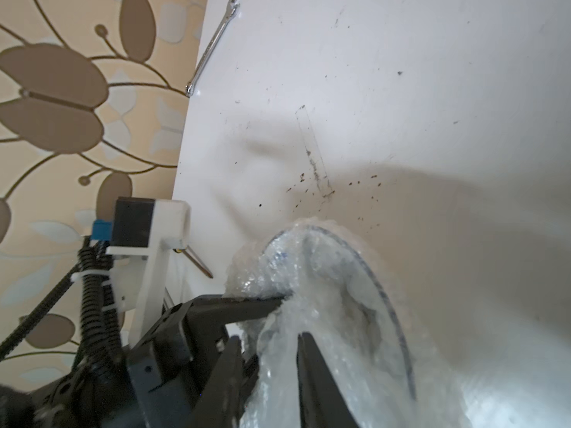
Operator: Report the depth value at point (91, 89).
[a] 0.047 m
[b] 0.097 m
[c] 0.410 m
[d] 0.199 m
Robot: [c]
Operator: What distance separates point (82, 99) from the camera?
[a] 0.407 m
[b] 0.151 m
[c] 0.247 m
Robot: [a]
Operator: How far does point (511, 231) lie from the point of view of this shot?
[a] 0.130 m
[b] 0.078 m
Robot: [a]
Operator: How much further from the camera does point (14, 293) appear to be than point (534, 47)?
[a] 0.513 m
[b] 0.314 m
[c] 0.839 m
Robot: [b]
Operator: is point (144, 111) nearer to camera compared to point (503, 66)
[a] No
[b] Yes
Robot: [a]
Operator: Compute the norm of the vector from point (503, 66) to point (14, 293).
[a] 0.153 m
[b] 0.706 m
[c] 1.520 m
[d] 0.328 m
Robot: [b]
Operator: need distance point (144, 111) to point (91, 89)
[a] 0.043 m
[b] 0.088 m
Robot: [b]
